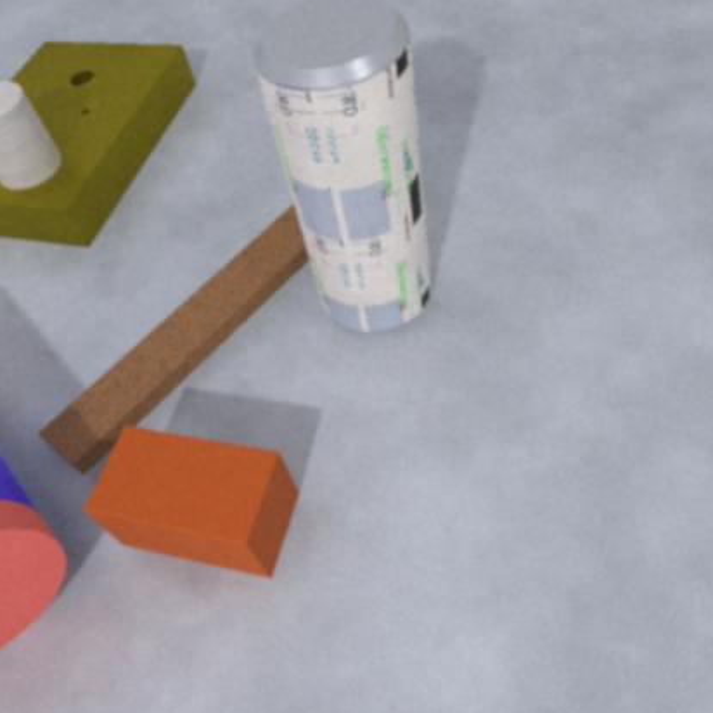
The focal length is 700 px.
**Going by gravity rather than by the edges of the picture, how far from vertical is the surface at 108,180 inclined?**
0 deg

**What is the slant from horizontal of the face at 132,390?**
0 deg

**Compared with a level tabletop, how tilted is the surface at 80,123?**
1 deg

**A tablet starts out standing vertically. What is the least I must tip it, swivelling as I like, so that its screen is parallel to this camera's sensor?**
53 deg

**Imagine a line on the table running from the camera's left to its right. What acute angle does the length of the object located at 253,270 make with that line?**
50 deg

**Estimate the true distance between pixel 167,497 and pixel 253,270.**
0.136 m

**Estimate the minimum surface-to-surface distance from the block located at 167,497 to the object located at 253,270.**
0.025 m

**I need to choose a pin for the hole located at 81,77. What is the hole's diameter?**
0.016 m

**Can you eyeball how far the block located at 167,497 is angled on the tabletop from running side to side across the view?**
15 deg

